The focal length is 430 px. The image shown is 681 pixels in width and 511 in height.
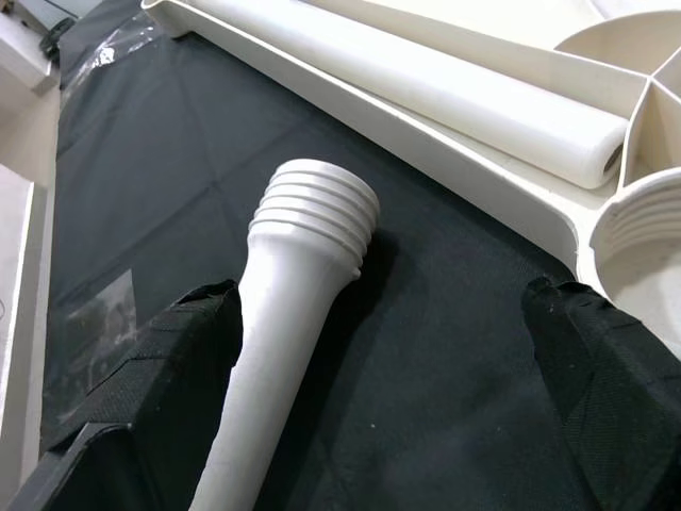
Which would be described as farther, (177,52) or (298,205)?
(177,52)

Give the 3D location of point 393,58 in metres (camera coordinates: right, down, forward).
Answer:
(0.022, -0.083, 0.187)

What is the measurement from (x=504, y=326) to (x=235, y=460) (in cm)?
10.6

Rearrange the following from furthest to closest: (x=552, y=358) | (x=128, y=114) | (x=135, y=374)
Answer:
1. (x=128, y=114)
2. (x=552, y=358)
3. (x=135, y=374)

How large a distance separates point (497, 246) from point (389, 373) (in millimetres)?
63

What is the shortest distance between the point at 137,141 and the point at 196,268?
0.18 meters

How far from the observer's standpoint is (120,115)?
0.40 meters

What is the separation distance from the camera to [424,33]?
19.3 centimetres

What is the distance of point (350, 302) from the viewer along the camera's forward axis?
0.598 ft

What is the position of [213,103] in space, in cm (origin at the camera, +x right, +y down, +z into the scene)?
(-9.9, -11.3, 33.2)

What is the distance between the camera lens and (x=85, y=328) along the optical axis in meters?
0.26

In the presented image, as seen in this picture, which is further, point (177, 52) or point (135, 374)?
point (177, 52)

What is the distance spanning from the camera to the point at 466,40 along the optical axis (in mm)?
174

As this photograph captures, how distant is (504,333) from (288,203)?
9.1 centimetres

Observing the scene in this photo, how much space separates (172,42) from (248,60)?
0.17 m

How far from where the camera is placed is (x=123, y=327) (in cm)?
24.3

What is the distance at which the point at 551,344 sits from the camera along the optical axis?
90 mm

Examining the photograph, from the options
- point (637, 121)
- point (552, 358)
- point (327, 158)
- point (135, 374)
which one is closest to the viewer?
point (135, 374)

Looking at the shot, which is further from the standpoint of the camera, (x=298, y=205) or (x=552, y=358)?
(x=298, y=205)

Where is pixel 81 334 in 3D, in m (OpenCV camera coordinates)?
(-0.156, 0.051, 0.257)

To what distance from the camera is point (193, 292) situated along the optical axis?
0.10 meters

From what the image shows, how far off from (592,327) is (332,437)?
0.11 meters

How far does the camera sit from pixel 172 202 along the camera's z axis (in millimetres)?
285
